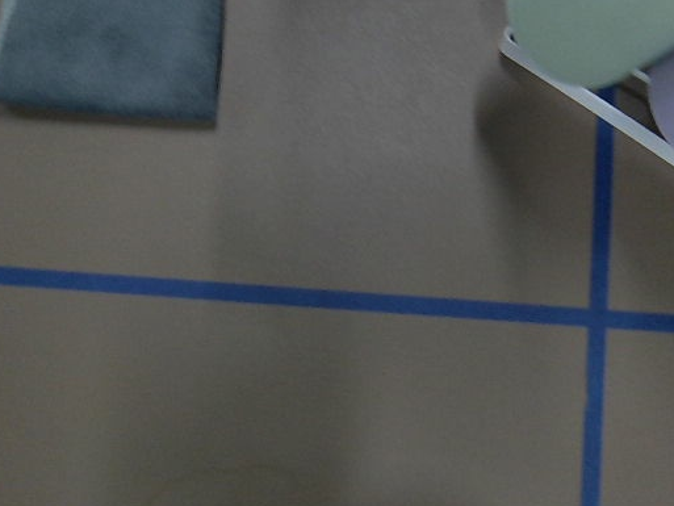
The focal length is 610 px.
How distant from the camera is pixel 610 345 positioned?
1.039 ft

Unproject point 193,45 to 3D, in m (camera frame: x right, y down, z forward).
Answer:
(-0.079, -0.116, 0.343)

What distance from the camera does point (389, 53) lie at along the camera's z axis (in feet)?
1.13

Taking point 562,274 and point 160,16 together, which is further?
point 160,16

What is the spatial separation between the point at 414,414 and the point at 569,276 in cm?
11.1

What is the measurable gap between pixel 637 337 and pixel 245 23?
27.7cm

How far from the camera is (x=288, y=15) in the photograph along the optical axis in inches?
13.73

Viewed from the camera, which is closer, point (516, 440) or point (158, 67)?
point (516, 440)

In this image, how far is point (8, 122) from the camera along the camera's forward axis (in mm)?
346

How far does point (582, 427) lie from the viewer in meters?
0.31

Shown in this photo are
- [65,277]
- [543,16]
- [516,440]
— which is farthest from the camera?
[65,277]

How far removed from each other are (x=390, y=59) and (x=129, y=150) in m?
0.15

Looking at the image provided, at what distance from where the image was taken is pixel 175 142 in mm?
341

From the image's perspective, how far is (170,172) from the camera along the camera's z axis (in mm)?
338

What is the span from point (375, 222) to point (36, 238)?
184 millimetres

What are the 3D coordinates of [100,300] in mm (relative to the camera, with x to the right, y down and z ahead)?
(-126, 25, 330)

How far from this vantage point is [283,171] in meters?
0.34

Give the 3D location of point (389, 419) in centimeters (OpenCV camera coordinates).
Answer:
(2.7, 8.7, 31.6)

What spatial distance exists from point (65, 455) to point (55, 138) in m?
0.17

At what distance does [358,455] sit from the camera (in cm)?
31.4

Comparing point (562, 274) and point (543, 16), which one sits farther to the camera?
point (562, 274)

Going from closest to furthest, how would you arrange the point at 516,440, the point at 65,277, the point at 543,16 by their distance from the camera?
the point at 543,16
the point at 516,440
the point at 65,277

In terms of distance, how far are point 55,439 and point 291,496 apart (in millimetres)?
126
